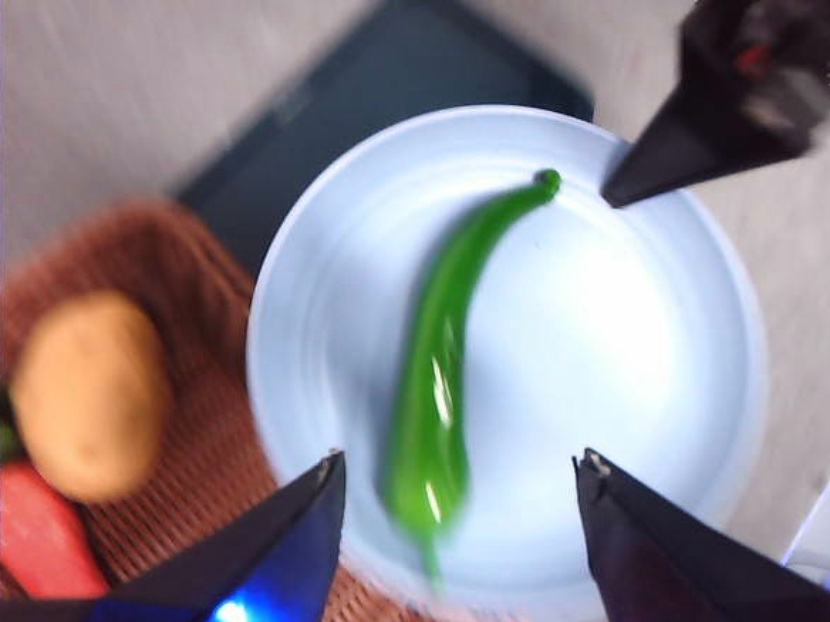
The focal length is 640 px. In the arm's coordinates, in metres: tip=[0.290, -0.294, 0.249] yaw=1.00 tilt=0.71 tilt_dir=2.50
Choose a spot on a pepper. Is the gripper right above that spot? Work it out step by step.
Pepper: pixel (429, 453)
Where the gripper would land: (442, 546)
Offset right in the picture ≈ -0.007 m
Offset up in the picture ≈ 0.030 m
Picture right, in the arm's axes = (cos(yaw), sin(yaw)) = (cos(1.00), sin(1.00)) = (0.540, 0.841)
Picture up, in the arm's axes = (-sin(yaw), cos(yaw)) = (-0.841, 0.540)
Move = offset right × picture right + offset up × picture up = -0.007 × (0.540, 0.841) + 0.030 × (-0.841, 0.540) = (-0.029, 0.010) m
New position = tip + move = (0.290, -0.294) + (-0.029, 0.010) = (0.261, -0.284) m
Distance to move = √((-0.029)² + 0.010²) = 0.031 m
Lined up (within 0.02 m)? 0.031 ≥ 0.02, so no
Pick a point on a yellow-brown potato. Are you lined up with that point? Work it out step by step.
Yellow-brown potato: pixel (91, 394)
Where the gripper would land: (442, 546)
Offset right in the picture ≈ -0.156 m
Offset up in the picture ≈ 0.064 m
Picture right, in the arm's axes = (cos(yaw), sin(yaw)) = (cos(1.00), sin(1.00)) = (0.540, 0.841)
Picture up, in the arm's axes = (-sin(yaw), cos(yaw)) = (-0.841, 0.540)
Move = offset right × picture right + offset up × picture up = -0.156 × (0.540, 0.841) + 0.064 × (-0.841, 0.540) = (-0.138, -0.097) m
New position = tip + move = (0.290, -0.294) + (-0.138, -0.097) = (0.152, -0.391) m
Distance to move = √((-0.138)² + (-0.097)²) = 0.169 m
Lined up (within 0.02 m)? 0.169 ≥ 0.02, so no
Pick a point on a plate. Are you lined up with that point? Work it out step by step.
Plate: pixel (616, 327)
Where the gripper would land: (442, 546)
Offset right in the picture ≈ 0.075 m
Offset up in the picture ≈ 0.089 m
Picture right, in the arm's axes = (cos(yaw), sin(yaw)) = (cos(1.00), sin(1.00)) = (0.540, 0.841)
Picture up, in the arm's axes = (-sin(yaw), cos(yaw)) = (-0.841, 0.540)
Move = offset right × picture right + offset up × picture up = 0.075 × (0.540, 0.841) + 0.089 × (-0.841, 0.540) = (-0.034, 0.111) m
New position = tip + move = (0.290, -0.294) + (-0.034, 0.111) = (0.256, -0.183) m
Distance to move = √((-0.034)² + 0.111²) = 0.116 m
Lined up (within 0.02 m)? 0.116 ≥ 0.02, so no
